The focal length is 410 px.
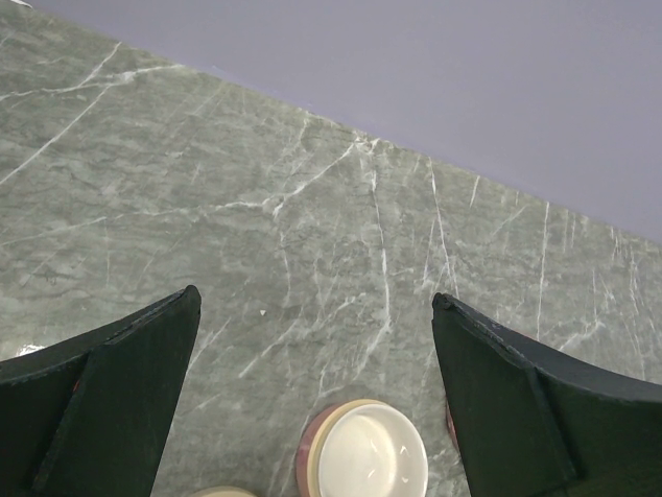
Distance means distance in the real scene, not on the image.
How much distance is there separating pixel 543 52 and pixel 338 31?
0.223 metres

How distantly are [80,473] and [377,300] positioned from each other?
41.1 cm

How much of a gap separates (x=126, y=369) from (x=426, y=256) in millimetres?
467

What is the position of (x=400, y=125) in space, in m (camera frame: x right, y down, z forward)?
(0.095, -0.167, 0.558)

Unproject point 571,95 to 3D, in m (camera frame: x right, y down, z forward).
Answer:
(0.292, -0.185, 0.491)

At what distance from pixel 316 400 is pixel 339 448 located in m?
0.050

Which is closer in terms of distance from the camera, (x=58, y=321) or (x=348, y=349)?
(x=58, y=321)

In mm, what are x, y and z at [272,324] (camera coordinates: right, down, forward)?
(-60, 77, 416)

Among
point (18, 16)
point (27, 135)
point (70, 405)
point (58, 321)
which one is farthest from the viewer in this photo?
point (18, 16)

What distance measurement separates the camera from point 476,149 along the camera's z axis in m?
0.591

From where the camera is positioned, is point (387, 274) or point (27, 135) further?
point (387, 274)

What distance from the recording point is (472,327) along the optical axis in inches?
4.24

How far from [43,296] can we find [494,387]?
37.6 centimetres

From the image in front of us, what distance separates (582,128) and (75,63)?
61.3 centimetres

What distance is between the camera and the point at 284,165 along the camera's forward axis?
19.23 inches

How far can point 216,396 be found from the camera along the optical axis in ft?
1.218

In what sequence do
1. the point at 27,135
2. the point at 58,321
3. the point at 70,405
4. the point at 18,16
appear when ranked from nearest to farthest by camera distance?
the point at 70,405
the point at 58,321
the point at 27,135
the point at 18,16

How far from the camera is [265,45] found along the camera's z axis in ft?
1.505

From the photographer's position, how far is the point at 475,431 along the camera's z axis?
0.343ft

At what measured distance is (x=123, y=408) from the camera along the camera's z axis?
0.097 m

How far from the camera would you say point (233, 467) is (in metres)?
0.357

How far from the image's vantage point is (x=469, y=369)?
10.9cm
